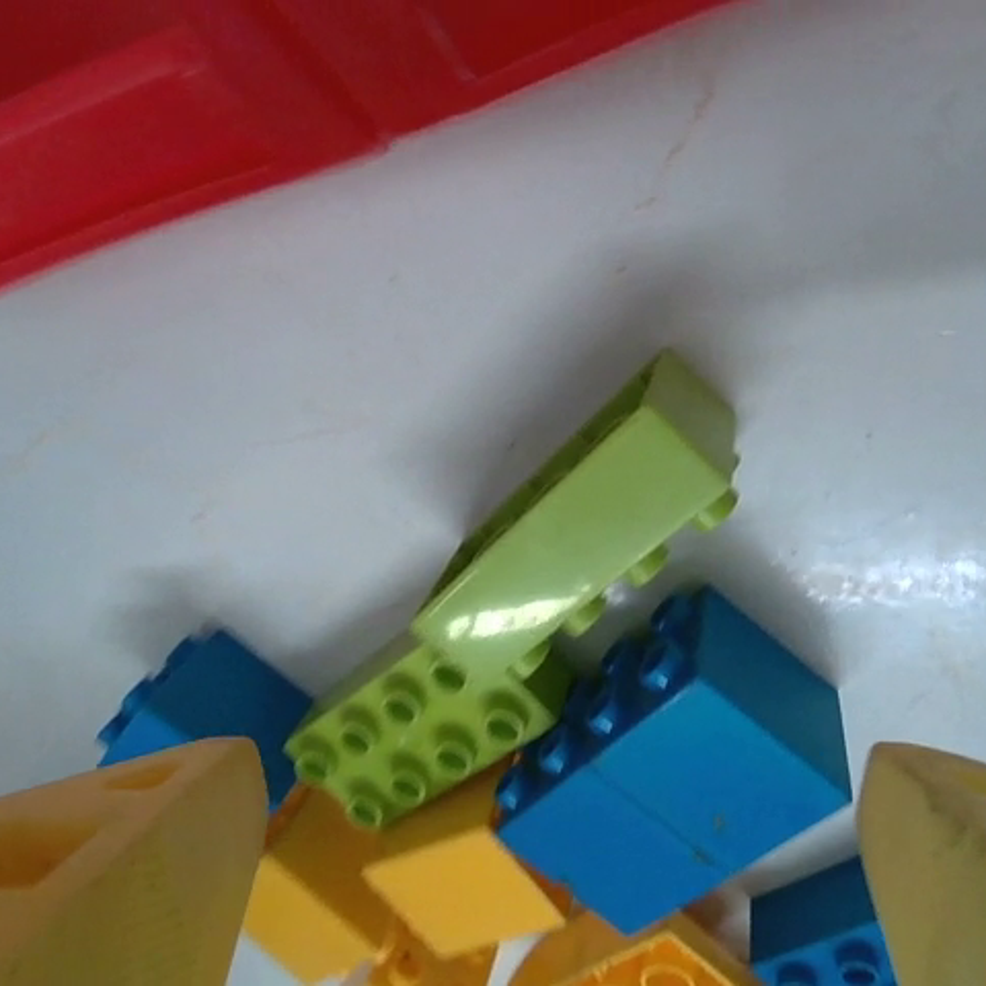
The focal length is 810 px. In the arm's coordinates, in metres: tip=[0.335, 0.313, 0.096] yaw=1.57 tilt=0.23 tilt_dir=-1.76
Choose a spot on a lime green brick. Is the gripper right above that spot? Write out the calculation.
Lime green brick: pixel (646, 471)
Where the gripper would land: (625, 582)
Offset right in the image: about 0.003 m
Offset up in the image: about 0.021 m
Image right, in the arm's axes = (cos(yaw), sin(yaw)) = (cos(1.57), sin(1.57)) = (0.001, 1.000)
Image up, in the arm's axes = (-sin(yaw), cos(yaw)) = (-1.000, 0.001)
Move = offset right * image right + offset up * image up = 0.003 * (0.001, 1.000) + 0.021 * (-1.000, 0.001) = (-0.021, 0.003) m
New position = tip + move = (0.335, 0.313) + (-0.021, 0.003) = (0.314, 0.316) m
Distance to move = sqrt((-0.021)^2 + 0.003^2) = 0.021 m
Lined up (within 0.02 m)? 0.021 >= 0.02, so no
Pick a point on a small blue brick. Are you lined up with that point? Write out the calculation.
Small blue brick: pixel (814, 935)
Where the gripper would land: (625, 582)
Offset right in the image: about 0.045 m
Offset up in the image: about -0.098 m
Image right, in the arm's axes = (cos(yaw), sin(yaw)) = (cos(1.57), sin(1.57)) = (0.001, 1.000)
Image up, in the arm's axes = (-sin(yaw), cos(yaw)) = (-1.000, 0.001)
Move = offset right * image right + offset up * image up = 0.045 * (0.001, 1.000) + (-0.098) * (-1.000, 0.001) = (0.098, 0.045) m
New position = tip + move = (0.335, 0.313) + (0.098, 0.045) = (0.433, 0.358) m
Distance to move = sqrt(0.098^2 + 0.045^2) = 0.108 m
Lined up (within 0.02 m)? 0.108 >= 0.02, so no
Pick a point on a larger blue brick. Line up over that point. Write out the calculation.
Larger blue brick: pixel (713, 728)
Where the gripper would land: (625, 582)
Offset right in the image: about 0.017 m
Offset up in the image: about -0.028 m
Image right, in the arm's axes = (cos(yaw), sin(yaw)) = (cos(1.57), sin(1.57)) = (0.001, 1.000)
Image up, in the arm's axes = (-sin(yaw), cos(yaw)) = (-1.000, 0.001)
Move = offset right * image right + offset up * image up = 0.017 * (0.001, 1.000) + (-0.028) * (-1.000, 0.001) = (0.028, 0.017) m
New position = tip + move = (0.335, 0.313) + (0.028, 0.017) = (0.363, 0.330) m
Distance to move = sqrt(0.028^2 + 0.017^2) = 0.033 m
Lined up before the move (within 0.02 m)? 0.033 >= 0.02, so no
